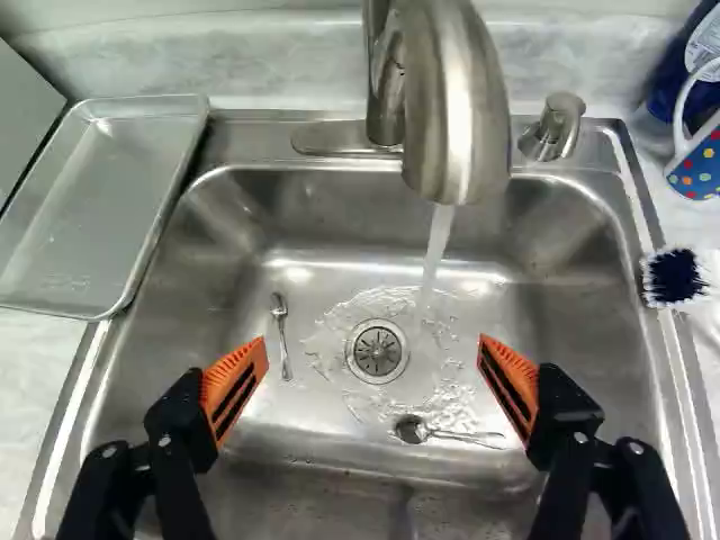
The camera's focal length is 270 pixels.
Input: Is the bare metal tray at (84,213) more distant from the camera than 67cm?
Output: Nope.
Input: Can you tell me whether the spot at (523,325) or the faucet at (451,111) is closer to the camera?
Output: faucet at (451,111)
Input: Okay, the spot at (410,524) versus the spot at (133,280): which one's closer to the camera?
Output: spot at (133,280)
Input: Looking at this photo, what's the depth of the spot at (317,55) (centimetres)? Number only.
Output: 31.8
